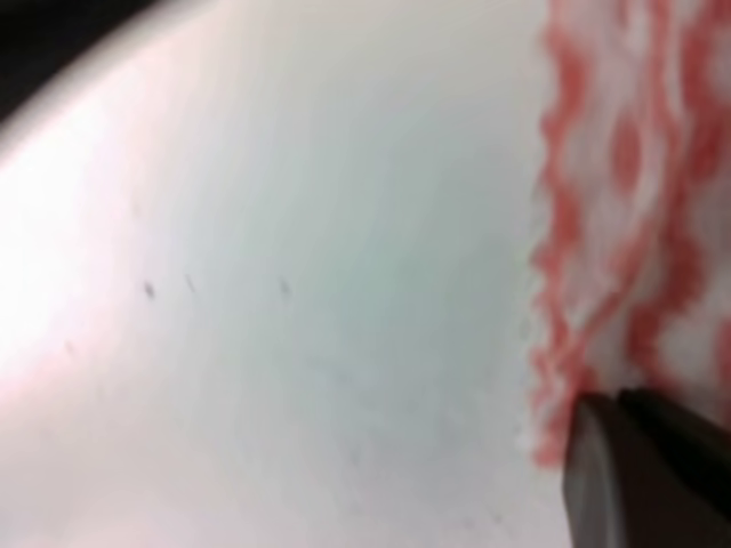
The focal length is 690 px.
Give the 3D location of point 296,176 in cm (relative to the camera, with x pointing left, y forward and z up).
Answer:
(1.3, 15.6, 2.7)

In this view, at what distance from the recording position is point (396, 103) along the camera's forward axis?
13.9cm

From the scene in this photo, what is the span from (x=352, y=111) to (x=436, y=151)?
20mm

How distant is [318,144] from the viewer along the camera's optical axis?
0.493ft

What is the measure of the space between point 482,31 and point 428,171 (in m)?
0.028

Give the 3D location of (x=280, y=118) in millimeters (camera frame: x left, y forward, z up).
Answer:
(16, 153, 39)

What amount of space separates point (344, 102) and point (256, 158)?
0.027 meters

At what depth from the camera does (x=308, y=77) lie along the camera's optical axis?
146mm

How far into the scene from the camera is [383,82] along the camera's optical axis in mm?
139

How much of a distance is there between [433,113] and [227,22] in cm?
5.2

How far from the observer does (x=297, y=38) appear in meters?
0.145

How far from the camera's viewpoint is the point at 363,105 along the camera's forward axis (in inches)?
5.60

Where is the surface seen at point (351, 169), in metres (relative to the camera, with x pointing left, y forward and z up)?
(0.000, 0.148, 0.027)

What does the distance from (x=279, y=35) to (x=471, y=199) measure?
0.176ft

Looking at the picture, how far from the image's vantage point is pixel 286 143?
0.154 meters

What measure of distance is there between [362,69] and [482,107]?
0.087 ft

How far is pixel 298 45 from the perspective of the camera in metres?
0.145

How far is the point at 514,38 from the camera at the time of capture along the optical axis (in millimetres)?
123
